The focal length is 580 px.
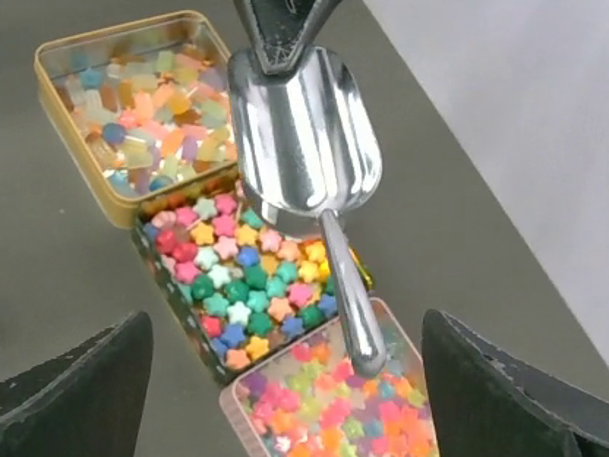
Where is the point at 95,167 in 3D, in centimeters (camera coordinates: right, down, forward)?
(-18.5, -5.4, 50.9)

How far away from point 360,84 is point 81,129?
344 mm

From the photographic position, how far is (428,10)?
72.0 cm

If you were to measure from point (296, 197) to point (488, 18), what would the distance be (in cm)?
53.1

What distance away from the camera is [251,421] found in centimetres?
49.5

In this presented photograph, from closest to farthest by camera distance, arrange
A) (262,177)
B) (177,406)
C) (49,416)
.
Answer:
(49,416), (262,177), (177,406)

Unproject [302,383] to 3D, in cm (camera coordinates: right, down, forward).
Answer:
(-0.2, 14.2, 52.4)

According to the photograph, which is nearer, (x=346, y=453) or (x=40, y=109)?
(x=346, y=453)

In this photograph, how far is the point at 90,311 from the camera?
496mm

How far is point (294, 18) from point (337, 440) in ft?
1.23

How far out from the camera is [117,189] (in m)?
0.55

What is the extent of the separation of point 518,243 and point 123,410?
0.65 meters

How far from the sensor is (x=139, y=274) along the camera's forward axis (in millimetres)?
526

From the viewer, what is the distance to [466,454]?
0.368ft

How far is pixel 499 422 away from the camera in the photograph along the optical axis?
94 millimetres

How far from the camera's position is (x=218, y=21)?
0.69 metres

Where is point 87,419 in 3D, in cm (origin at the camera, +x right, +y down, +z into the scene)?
(-3.9, 3.4, 10.1)

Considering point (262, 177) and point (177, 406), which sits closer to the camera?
point (262, 177)

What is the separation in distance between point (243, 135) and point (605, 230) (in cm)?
52.3

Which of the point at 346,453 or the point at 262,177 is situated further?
the point at 346,453

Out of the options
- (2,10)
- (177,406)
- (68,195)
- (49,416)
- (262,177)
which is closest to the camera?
(49,416)

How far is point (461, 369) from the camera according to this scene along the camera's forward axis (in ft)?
0.38

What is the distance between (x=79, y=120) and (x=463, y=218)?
43.8 cm
